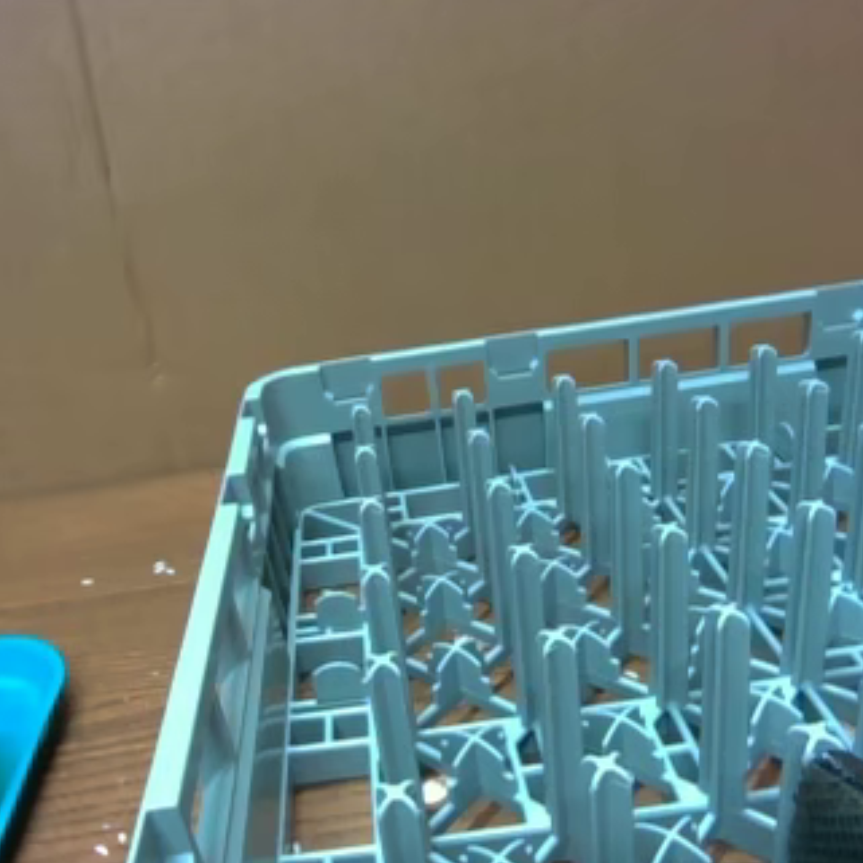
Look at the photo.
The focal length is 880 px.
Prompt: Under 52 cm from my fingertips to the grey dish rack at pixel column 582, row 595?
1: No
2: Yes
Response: 2

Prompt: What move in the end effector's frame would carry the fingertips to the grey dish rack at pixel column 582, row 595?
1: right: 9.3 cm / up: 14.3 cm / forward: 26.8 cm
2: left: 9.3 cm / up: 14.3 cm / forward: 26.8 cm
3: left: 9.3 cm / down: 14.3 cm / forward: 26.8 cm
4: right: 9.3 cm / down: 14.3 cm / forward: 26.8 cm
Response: 4

